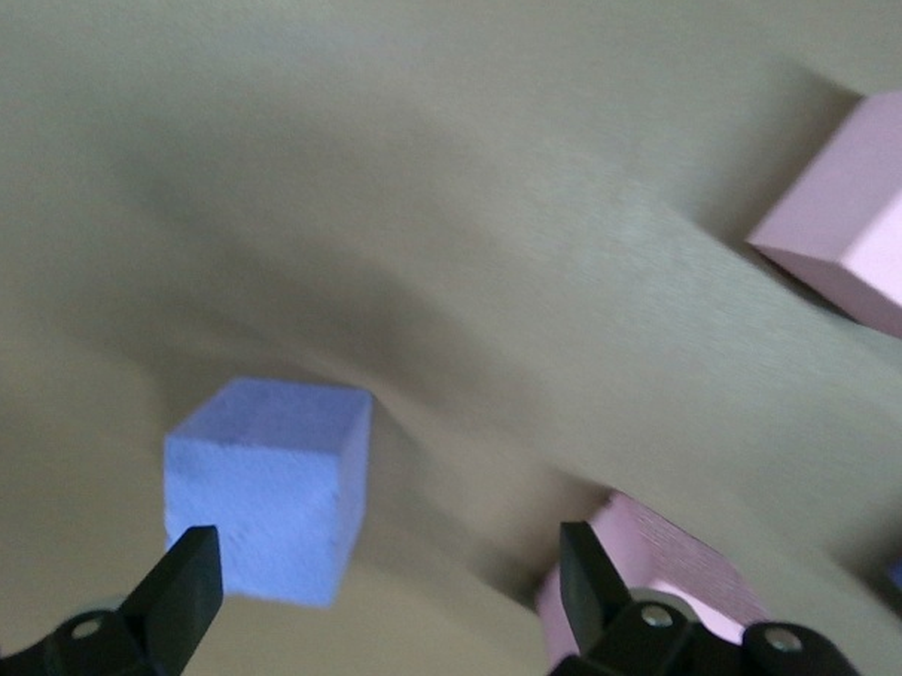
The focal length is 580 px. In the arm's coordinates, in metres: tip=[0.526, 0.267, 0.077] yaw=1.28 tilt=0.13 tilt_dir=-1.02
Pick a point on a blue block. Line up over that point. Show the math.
Blue block: at (265, 463)
Spot straight below the gripper: (418, 423)
Gap right in the picture ≈ -0.042 m
Gap up in the picture ≈ 0.009 m (measured in the arm's xy plane; from this camera angle, the point appears below the landing spot)
Picture right, in the arm's axes = (cos(yaw), sin(yaw)) = (cos(1.28), sin(1.28)) = (0.287, 0.958)
Picture up, in the arm's axes = (-sin(yaw), cos(yaw)) = (-0.958, 0.287)
Move = gap right × picture right + gap up × picture up = -0.042 × (0.287, 0.958) + 0.009 × (-0.958, 0.287) = (-0.021, -0.038) m
Target = tip + move = (0.526, 0.267) + (-0.021, -0.038) = (0.505, 0.229) m
Distance to move = √((-0.021)² + (-0.038)²) = 0.043 m
Already lined up (within 0.02 m)? 0.043 ≥ 0.02, so no
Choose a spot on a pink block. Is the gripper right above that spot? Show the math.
Pink block: at (831, 233)
Spot straight below the gripper: (418, 423)
Gap right in the picture ≈ 0.131 m
Gap up in the picture ≈ 0.081 m
Picture right, in the arm's axes = (cos(yaw), sin(yaw)) = (cos(1.28), sin(1.28)) = (0.287, 0.958)
Picture up, in the arm's axes = (-sin(yaw), cos(yaw)) = (-0.958, 0.287)
Move = gap right × picture right + gap up × picture up = 0.131 × (0.287, 0.958) + 0.081 × (-0.958, 0.287) = (-0.040, 0.149) m
Target = tip + move = (0.526, 0.267) + (-0.040, 0.149) = (0.486, 0.416) m
Distance to move = √((-0.040)² + 0.149²) = 0.154 m
Lined up (within 0.02 m)? 0.154 ≥ 0.02, so no
